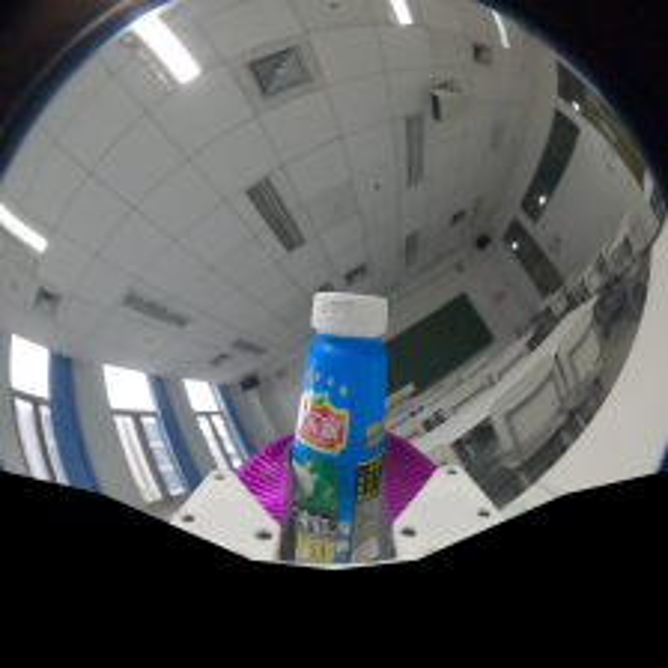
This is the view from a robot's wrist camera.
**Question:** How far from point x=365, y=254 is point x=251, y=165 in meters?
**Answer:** 2.57 meters

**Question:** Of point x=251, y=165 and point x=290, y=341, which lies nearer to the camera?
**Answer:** point x=251, y=165

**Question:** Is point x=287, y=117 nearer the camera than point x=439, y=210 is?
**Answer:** yes

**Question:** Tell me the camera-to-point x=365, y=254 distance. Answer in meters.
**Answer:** 4.06 meters

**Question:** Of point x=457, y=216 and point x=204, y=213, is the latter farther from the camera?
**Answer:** no

